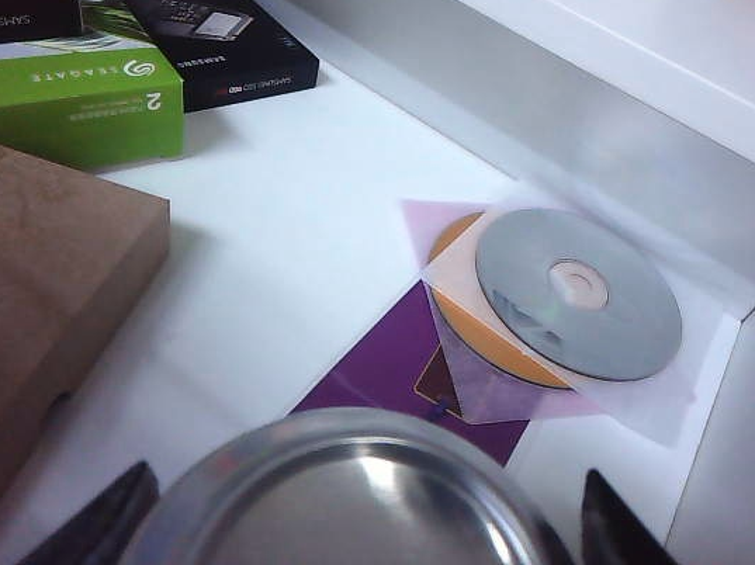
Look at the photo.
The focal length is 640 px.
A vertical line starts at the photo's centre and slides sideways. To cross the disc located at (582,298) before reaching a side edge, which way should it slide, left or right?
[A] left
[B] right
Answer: [B] right
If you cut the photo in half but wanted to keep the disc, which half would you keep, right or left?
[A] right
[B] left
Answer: [A] right
